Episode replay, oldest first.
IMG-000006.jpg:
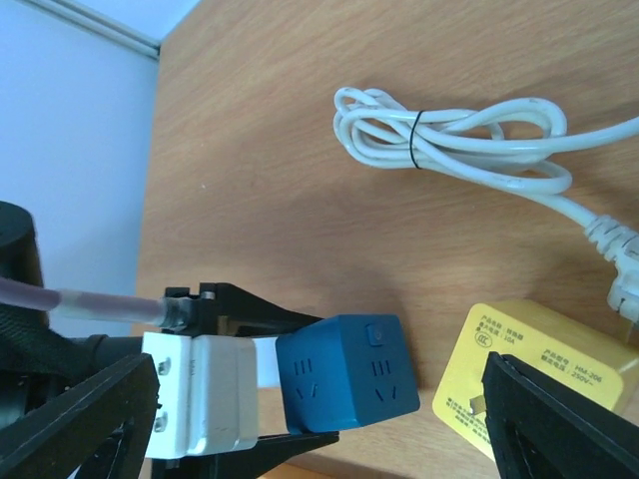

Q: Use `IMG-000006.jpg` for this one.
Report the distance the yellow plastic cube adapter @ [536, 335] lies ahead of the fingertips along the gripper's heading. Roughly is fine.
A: Roughly 5 centimeters ahead of the tips.
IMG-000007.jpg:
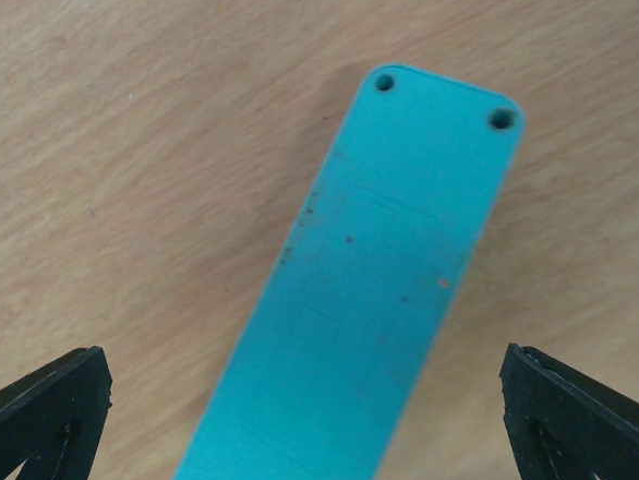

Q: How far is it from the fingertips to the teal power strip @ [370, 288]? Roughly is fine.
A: 3 centimeters, roughly.
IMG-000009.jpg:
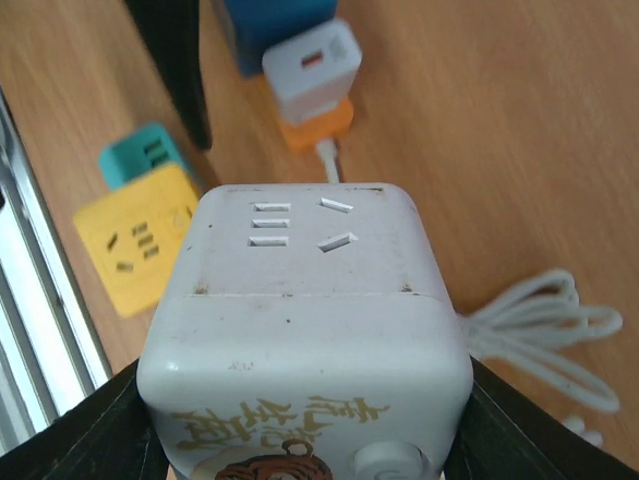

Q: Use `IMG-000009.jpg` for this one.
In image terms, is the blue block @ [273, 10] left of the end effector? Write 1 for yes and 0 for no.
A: 1
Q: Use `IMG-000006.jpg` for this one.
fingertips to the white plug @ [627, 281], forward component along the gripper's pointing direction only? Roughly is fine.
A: 7 centimeters ahead.
